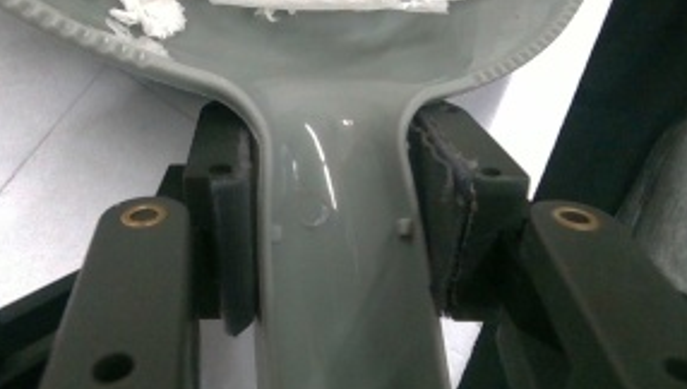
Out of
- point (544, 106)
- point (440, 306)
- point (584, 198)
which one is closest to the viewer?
point (440, 306)

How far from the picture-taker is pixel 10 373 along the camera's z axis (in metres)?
0.061

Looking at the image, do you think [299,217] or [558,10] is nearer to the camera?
[299,217]

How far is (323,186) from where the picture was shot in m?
0.092

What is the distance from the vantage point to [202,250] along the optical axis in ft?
0.267

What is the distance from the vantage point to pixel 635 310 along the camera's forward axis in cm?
6.5

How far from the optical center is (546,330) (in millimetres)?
75

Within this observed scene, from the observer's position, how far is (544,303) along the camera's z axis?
7.4 centimetres

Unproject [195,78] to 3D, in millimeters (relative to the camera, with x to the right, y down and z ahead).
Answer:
(-26, -21, 90)

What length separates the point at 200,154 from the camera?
8.4cm

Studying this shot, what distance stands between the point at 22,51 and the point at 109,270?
2.31 inches

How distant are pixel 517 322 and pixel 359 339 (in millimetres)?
25

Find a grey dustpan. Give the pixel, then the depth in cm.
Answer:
(351, 296), 8.5 cm

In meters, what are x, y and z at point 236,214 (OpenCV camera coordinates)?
(-0.017, 0.003, 0.079)

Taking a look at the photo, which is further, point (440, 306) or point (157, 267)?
point (440, 306)

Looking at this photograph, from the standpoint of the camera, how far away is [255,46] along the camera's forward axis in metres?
0.107

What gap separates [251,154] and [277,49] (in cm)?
3.0
